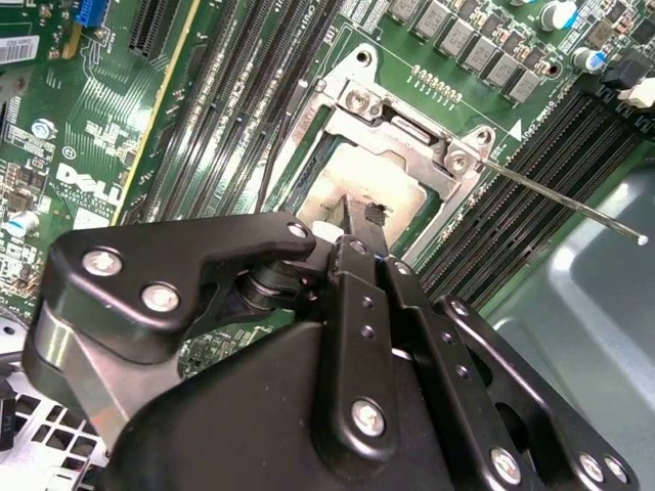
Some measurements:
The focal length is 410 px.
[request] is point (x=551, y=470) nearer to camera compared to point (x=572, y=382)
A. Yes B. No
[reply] A. Yes
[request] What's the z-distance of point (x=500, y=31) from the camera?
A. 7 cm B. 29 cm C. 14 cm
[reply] C. 14 cm
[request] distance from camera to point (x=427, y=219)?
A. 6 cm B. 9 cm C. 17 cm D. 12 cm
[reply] C. 17 cm
